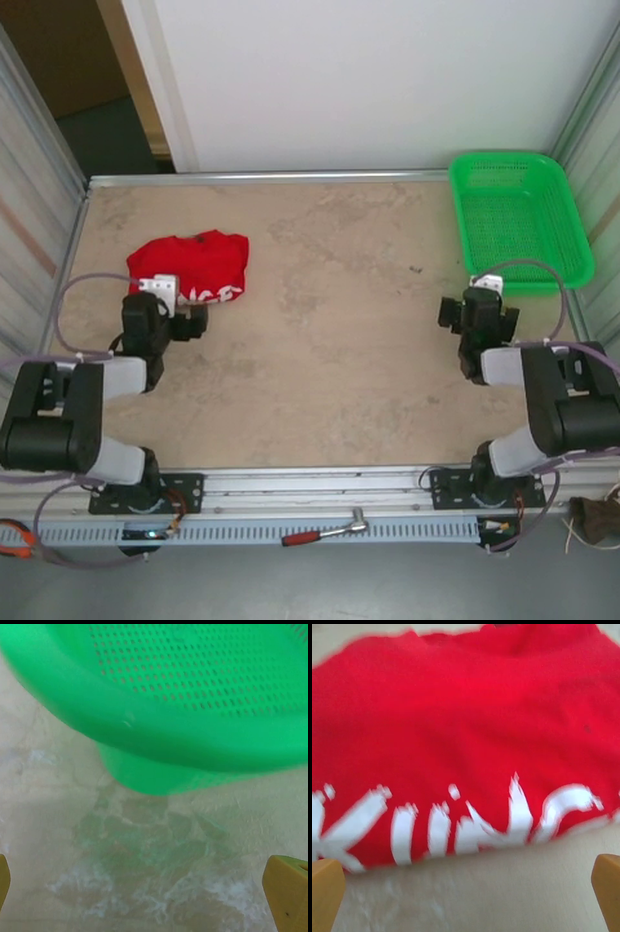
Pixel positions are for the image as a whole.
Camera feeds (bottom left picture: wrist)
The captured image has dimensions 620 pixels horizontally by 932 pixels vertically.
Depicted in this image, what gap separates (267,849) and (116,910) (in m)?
0.091

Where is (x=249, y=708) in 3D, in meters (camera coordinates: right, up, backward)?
(0.075, 0.055, -0.204)

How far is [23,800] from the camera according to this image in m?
0.137

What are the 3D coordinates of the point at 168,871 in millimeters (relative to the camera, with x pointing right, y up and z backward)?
(7, -49, -133)

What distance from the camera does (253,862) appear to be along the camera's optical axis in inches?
5.70

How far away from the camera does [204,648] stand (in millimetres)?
237

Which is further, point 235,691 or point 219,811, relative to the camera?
point 235,691

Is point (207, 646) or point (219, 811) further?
point (207, 646)

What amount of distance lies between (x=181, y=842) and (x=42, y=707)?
0.131 m

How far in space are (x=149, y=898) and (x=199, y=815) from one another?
54 mm

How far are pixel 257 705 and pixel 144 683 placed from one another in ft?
0.303

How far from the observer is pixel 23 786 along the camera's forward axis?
14.1 cm

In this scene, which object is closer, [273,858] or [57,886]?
[273,858]

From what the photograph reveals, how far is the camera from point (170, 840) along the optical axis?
142 mm

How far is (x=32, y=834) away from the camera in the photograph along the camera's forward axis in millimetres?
129

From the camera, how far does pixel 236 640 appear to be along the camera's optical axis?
0.821ft

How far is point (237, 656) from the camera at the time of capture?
237mm
